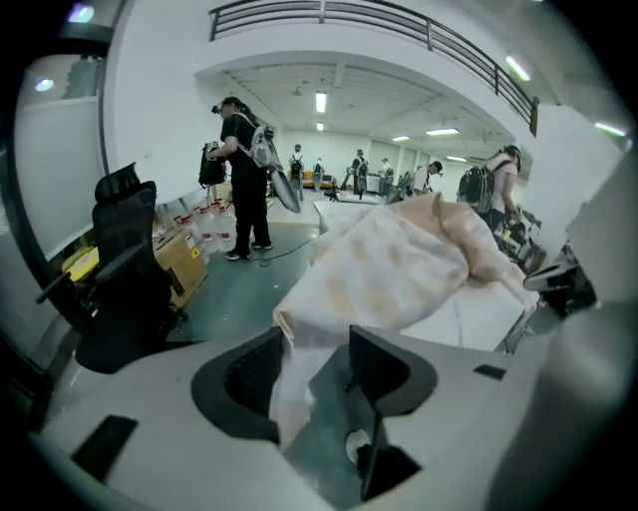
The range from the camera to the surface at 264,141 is 1.0 metres.
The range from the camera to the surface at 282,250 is 1.9 metres.
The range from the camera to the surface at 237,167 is 1.1 metres.
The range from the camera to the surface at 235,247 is 1.5 metres.
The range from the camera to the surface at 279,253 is 1.8 metres.
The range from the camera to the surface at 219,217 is 1.4 metres.
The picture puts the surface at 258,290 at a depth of 1.3 metres.
